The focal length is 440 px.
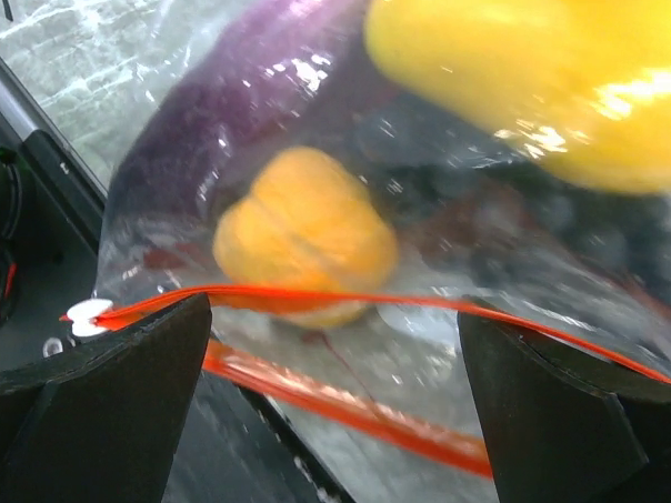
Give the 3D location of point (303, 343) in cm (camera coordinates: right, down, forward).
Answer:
(-1.3, 3.9, 18.5)

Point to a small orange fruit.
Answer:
(306,238)

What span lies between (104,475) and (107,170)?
165 millimetres

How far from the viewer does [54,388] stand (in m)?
0.07

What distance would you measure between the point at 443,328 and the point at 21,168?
209 mm

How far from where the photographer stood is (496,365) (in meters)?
0.11

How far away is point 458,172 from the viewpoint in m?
0.17

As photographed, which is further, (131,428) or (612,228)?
(612,228)

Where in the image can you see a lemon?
[540,77]

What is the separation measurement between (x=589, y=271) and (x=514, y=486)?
9.8 cm

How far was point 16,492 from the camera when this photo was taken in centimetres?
6.9

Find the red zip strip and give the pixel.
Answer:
(317, 298)

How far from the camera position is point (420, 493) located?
0.17 meters

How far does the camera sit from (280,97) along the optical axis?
0.625 ft

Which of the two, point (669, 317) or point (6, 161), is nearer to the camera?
point (669, 317)

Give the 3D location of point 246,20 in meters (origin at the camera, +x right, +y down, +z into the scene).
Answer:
(-0.042, -0.108, 0.205)

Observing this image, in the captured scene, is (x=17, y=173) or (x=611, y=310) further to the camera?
(x=17, y=173)

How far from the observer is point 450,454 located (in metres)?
0.17

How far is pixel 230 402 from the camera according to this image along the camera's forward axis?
0.19 metres

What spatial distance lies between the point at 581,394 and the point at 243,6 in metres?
0.22

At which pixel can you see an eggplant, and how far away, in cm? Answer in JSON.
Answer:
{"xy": [239, 110], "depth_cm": 19.3}
